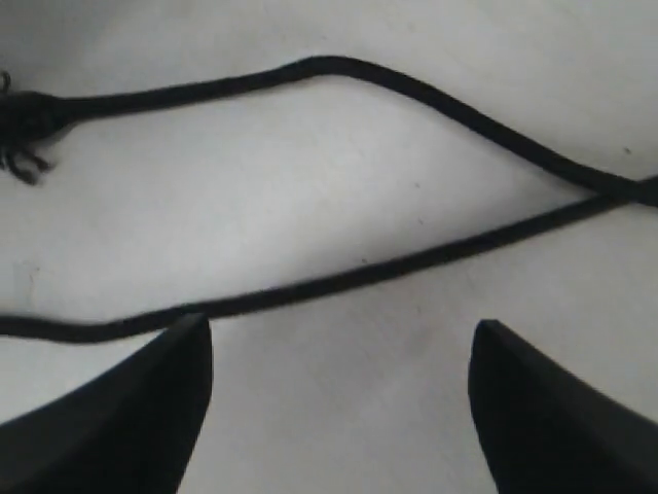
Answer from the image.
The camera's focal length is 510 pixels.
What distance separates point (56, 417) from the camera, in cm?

I'd estimate 7.2 centimetres.

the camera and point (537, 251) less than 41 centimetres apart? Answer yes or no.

Yes

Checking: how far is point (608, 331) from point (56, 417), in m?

They're about 0.184 metres apart.

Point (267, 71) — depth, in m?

The camera is 0.193 metres from point (267, 71).

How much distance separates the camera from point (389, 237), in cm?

Its depth is about 19.1 centimetres.

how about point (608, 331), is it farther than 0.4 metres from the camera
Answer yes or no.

No

